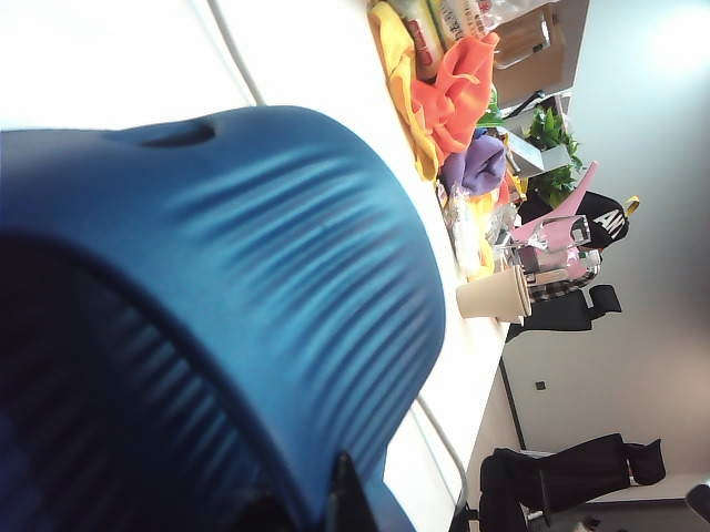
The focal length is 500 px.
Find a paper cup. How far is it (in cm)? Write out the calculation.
Location: (499, 294)
Opposite edges: (459, 303), (526, 289)
Span in pixels = √((526 − 459)² + (303 − 289)²) = 68 px
Real span ≈ 10.1 cm
Depth = focal length × real span ÷ span in pixels = 500 × 10.1 ÷ 68 = 74.3 cm
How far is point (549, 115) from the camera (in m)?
1.433
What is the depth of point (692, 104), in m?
3.262
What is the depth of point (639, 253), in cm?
359.7
